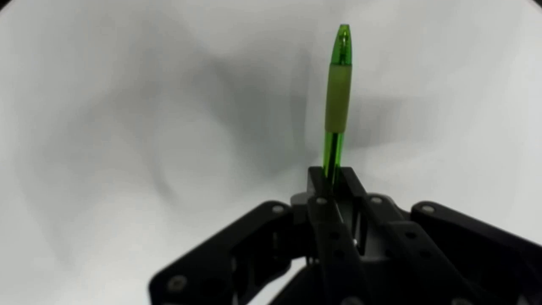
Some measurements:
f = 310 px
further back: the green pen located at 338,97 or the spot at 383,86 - the spot at 383,86
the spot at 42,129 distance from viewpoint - 23.2 centimeters
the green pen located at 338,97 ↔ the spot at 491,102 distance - 12.6 centimeters
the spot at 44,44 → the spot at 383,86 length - 23.0 centimeters
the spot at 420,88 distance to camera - 20.4 centimeters
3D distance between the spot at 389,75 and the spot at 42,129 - 25.2 centimeters
